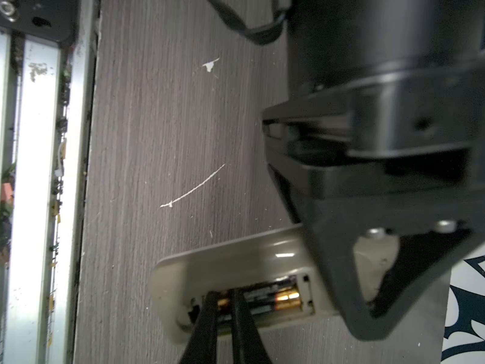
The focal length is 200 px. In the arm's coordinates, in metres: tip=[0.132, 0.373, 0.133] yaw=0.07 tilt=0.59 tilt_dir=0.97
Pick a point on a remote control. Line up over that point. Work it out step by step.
Remote control: pixel (232, 261)
Spot straight below the gripper: (223, 300)
Error right in the picture: about 0.003 m
Error up in the picture: about 0.018 m
Picture right, in the arm's axes = (cos(yaw), sin(yaw)) = (cos(0.07), sin(0.07)) = (0.998, 0.070)
Picture up, in the arm's axes = (-sin(yaw), cos(yaw)) = (-0.070, 0.998)
Move = error right * picture right + error up * picture up = 0.003 * (0.998, 0.070) + 0.018 * (-0.070, 0.998) = (0.002, 0.018) m
New position = tip + move = (0.132, 0.373) + (0.002, 0.018) = (0.134, 0.391) m
Distance to move = sqrt(0.002^2 + 0.018^2) = 0.018 m
Lined up before moving (within 0.02 m)? 0.018 < 0.02, so yes
